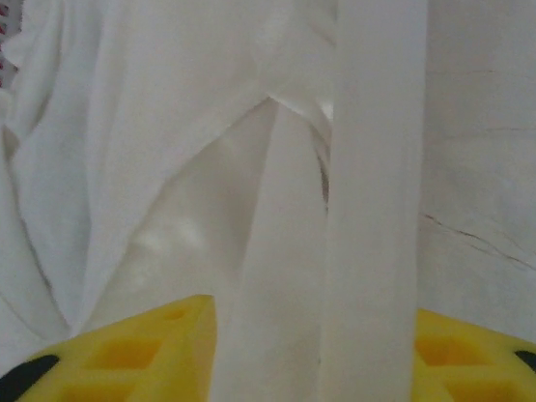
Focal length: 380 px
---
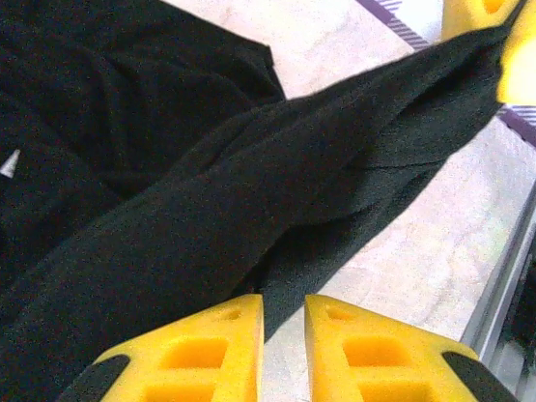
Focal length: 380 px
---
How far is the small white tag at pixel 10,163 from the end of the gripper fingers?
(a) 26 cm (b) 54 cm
(a)
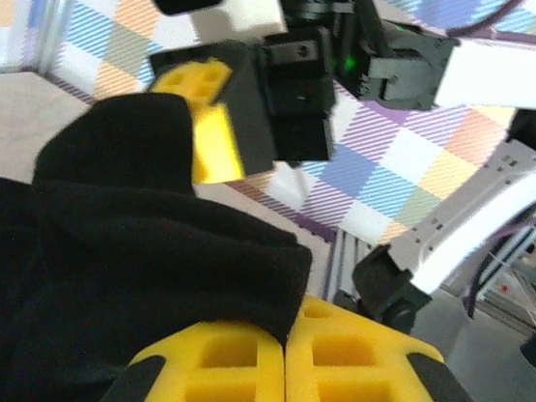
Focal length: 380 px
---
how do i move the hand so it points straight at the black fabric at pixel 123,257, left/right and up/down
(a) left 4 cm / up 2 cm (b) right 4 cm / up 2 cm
(a)
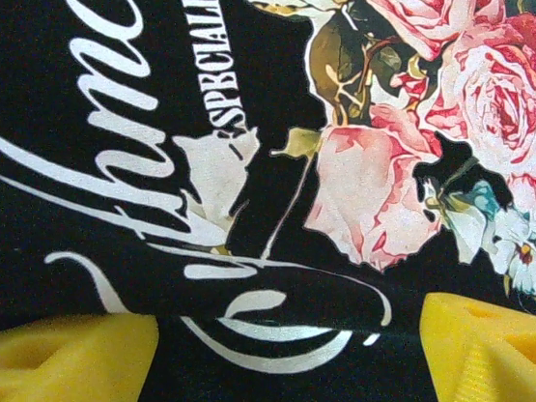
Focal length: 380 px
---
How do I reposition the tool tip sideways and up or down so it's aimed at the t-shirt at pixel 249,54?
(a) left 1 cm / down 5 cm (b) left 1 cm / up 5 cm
(b)
